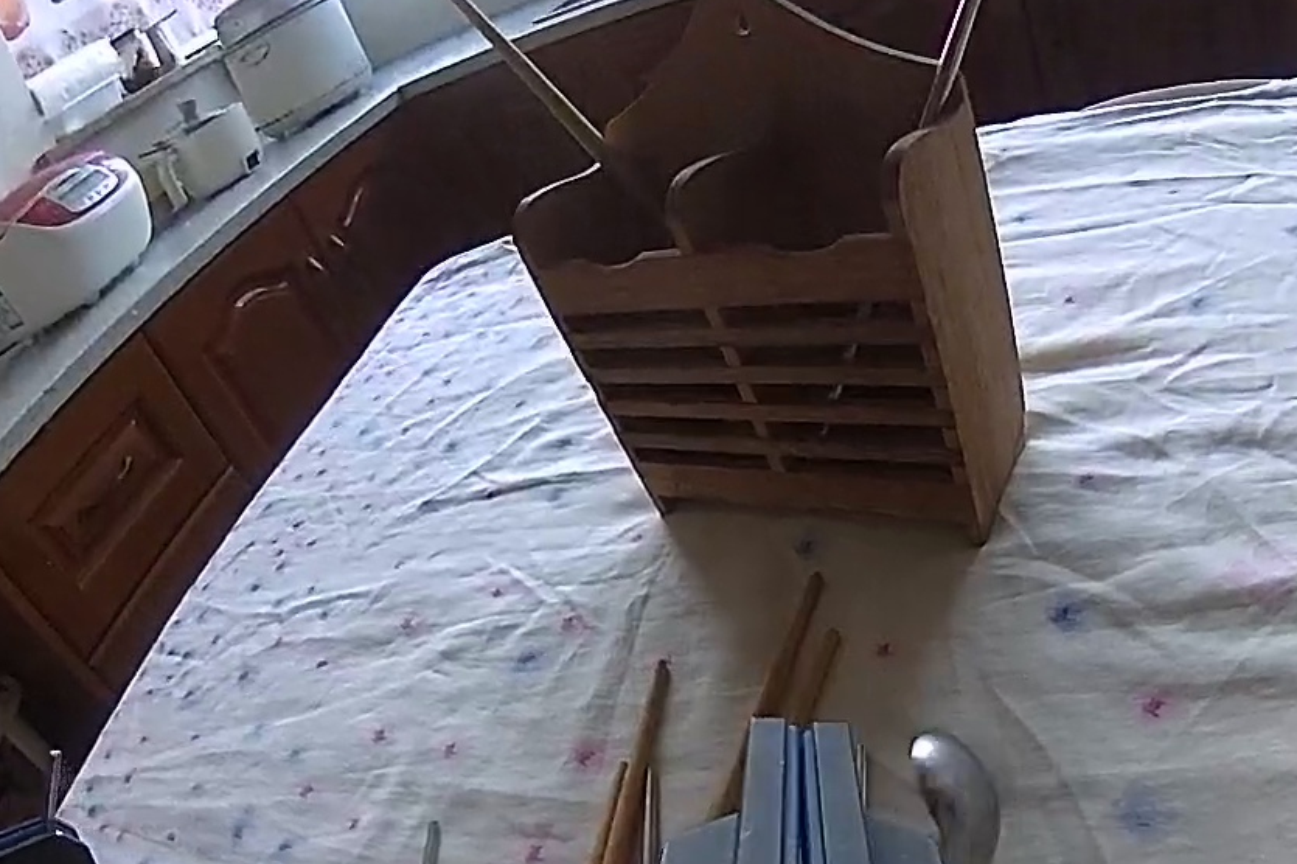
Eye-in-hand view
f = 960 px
The horizontal direction the rice cooker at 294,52 must move in the image to reach the wooden utensil holder at 811,347 is right.
In this shot, the vertical image direction of the rice cooker with respect to the wooden utensil holder at 811,347 is up.
toward the rice cooker, the camera-relative depth direction for the wooden utensil holder at 811,347: farther
